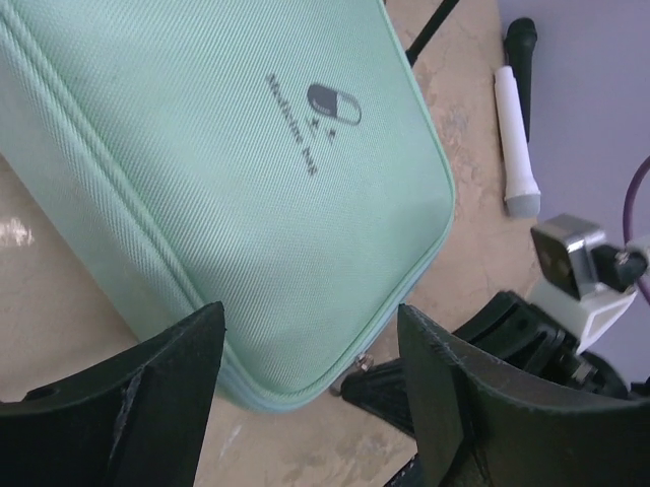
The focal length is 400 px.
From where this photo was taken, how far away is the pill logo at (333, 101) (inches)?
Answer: Maybe 8.7 inches.
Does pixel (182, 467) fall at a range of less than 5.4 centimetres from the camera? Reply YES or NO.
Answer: NO.
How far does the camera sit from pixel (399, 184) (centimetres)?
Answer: Maybe 25.7 centimetres.
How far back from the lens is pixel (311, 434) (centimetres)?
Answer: About 31.2 centimetres.
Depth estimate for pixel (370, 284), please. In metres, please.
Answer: Around 0.237 metres.
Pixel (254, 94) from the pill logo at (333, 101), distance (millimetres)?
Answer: It's about 52 millimetres.
